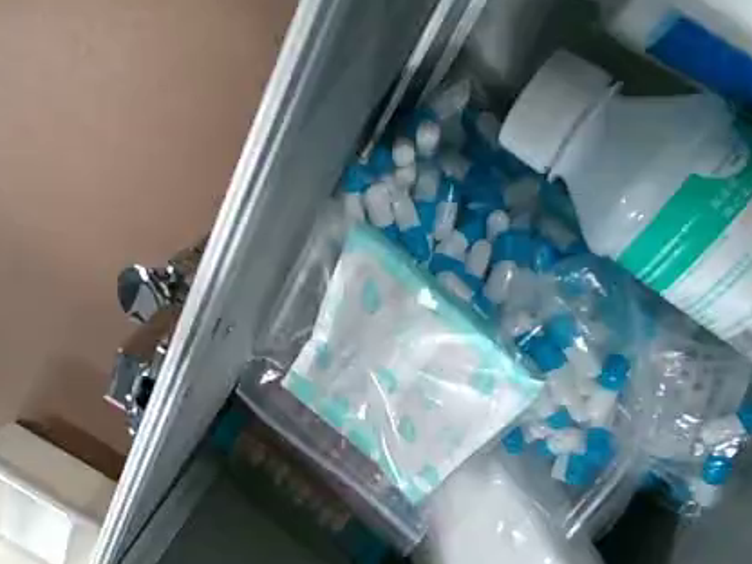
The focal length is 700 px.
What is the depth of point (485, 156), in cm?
19.6
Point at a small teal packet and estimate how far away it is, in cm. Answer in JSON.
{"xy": [407, 360], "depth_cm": 20.1}
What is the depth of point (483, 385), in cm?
19.4
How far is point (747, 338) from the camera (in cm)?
16.9
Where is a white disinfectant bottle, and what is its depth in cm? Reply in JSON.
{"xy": [689, 206], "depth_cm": 16.0}
